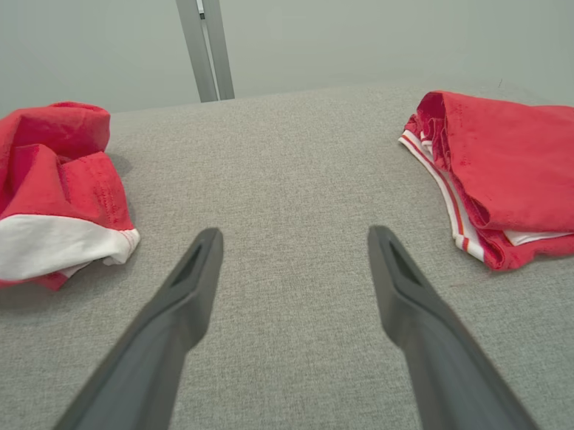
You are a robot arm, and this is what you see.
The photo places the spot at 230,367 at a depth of 7.9 inches.
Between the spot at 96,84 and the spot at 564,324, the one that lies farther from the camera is the spot at 96,84.
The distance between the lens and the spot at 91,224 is 9.0 inches.
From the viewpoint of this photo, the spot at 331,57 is 29.5 inches away.
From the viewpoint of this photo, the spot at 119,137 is 15.7 inches away.
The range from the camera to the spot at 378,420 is 7.2 inches.
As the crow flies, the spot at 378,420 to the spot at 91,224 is 7.9 inches.
